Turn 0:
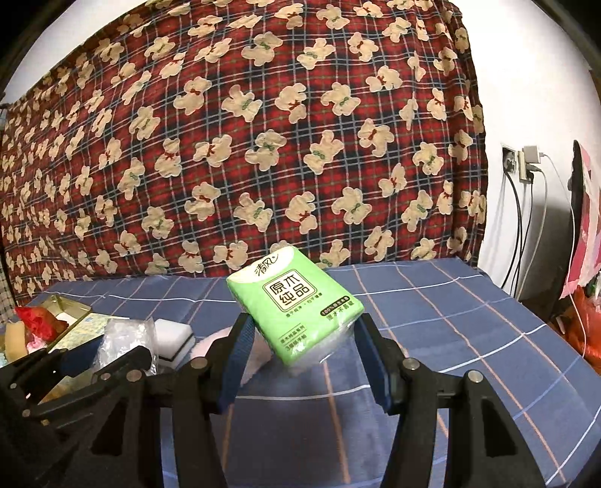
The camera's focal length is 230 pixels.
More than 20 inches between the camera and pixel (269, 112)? no
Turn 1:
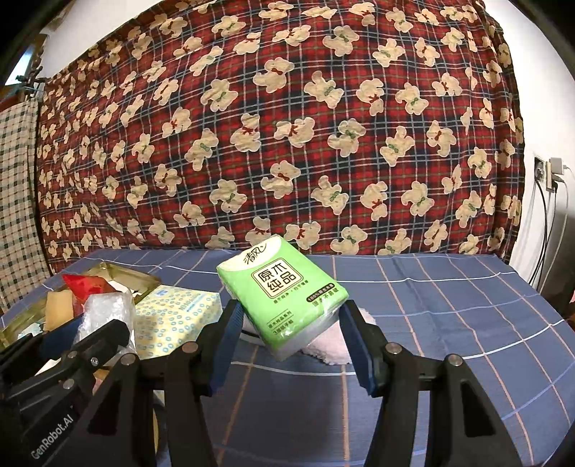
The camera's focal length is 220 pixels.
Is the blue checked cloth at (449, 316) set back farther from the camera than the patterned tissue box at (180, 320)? yes
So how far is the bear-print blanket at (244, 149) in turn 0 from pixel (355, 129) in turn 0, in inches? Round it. 8
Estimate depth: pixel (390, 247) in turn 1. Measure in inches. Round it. 17
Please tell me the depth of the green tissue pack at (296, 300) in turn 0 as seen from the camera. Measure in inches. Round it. 5
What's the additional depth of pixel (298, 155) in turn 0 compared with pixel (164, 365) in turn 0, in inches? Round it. 7
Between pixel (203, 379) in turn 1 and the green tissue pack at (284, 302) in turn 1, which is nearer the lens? pixel (203, 379) in turn 1
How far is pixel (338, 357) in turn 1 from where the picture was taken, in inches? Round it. 7
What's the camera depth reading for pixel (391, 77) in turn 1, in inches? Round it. 12
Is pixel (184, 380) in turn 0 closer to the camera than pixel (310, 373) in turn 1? yes
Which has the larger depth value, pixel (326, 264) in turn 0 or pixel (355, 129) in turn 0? pixel (326, 264) in turn 0
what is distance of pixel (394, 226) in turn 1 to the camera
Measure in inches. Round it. 17
